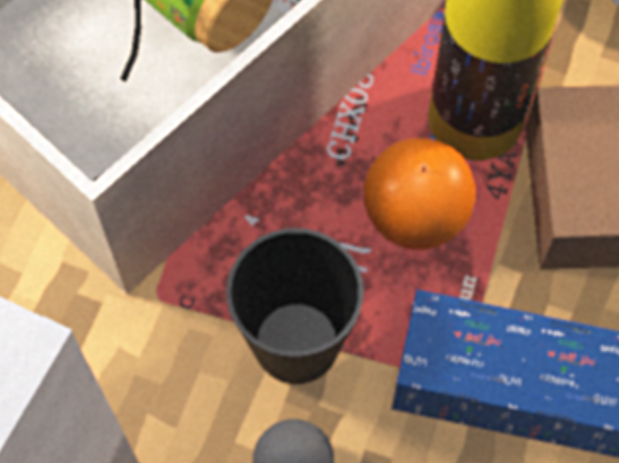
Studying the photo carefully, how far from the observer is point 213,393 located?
97.7cm

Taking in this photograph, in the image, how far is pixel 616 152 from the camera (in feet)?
3.220

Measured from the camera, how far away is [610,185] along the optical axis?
38.22 inches

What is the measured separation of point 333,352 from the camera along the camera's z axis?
905 millimetres

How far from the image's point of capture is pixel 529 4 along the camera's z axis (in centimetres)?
86.5

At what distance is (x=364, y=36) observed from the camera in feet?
3.333

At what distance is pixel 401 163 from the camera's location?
3.170 ft
